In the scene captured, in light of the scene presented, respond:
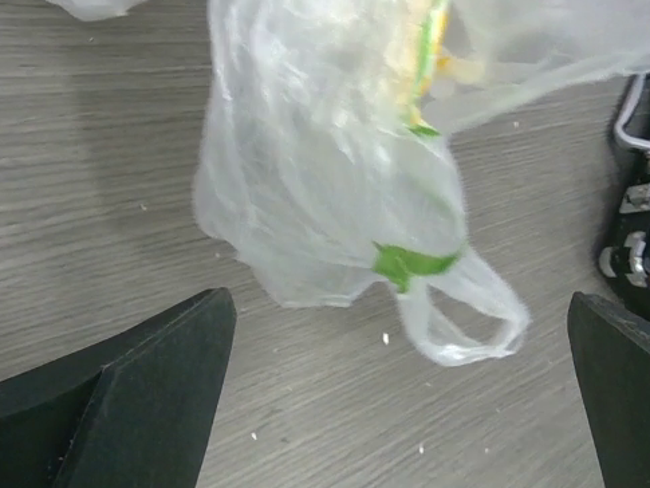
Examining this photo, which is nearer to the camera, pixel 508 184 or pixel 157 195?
pixel 157 195

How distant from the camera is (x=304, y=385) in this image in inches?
10.56

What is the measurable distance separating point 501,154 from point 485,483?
0.648 feet

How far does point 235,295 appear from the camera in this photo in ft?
0.840

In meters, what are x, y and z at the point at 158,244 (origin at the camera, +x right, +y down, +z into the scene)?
(-0.065, 0.000, 0.242)

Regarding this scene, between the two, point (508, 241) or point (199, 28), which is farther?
point (508, 241)

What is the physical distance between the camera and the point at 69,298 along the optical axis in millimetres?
224

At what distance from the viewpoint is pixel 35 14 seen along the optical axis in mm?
229

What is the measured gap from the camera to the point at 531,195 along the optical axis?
1.209 ft

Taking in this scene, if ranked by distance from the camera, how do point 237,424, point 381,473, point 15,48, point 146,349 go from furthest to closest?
point 381,473 → point 237,424 → point 15,48 → point 146,349

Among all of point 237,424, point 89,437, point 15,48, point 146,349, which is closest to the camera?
point 89,437

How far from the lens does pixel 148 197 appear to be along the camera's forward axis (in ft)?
0.794

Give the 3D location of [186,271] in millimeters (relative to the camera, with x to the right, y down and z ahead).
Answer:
(-55, 11, 247)

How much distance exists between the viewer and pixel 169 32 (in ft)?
0.833

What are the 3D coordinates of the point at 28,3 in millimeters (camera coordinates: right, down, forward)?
(-107, -88, 228)

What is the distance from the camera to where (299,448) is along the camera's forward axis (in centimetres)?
26.3

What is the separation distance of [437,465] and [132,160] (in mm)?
212

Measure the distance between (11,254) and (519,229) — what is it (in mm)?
272

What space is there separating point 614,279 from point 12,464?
40.0cm

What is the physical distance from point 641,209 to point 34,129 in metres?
0.363

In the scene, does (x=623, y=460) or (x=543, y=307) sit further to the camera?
(x=543, y=307)

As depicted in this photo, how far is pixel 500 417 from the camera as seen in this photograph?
1.086ft
